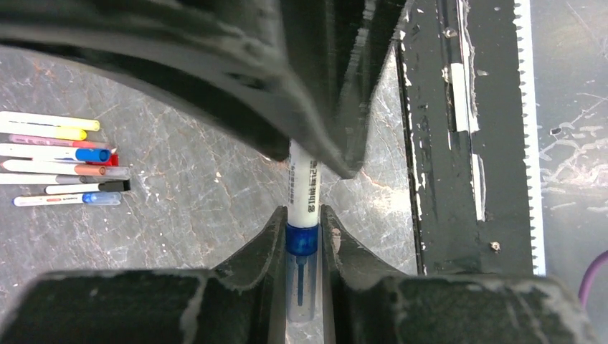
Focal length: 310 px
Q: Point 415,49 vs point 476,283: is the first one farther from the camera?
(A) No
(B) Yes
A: B
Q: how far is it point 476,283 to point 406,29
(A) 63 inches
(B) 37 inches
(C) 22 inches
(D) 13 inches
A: D
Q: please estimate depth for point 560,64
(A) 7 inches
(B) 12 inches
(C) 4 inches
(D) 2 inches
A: B
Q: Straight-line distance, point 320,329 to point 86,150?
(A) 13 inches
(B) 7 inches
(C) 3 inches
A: A
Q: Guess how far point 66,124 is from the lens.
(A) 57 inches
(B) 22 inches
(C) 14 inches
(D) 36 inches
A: C
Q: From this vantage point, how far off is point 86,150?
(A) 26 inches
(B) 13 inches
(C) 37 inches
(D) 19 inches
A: B
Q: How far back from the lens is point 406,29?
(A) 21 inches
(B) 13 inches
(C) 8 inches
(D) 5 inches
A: B
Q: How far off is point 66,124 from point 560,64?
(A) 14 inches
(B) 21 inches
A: B
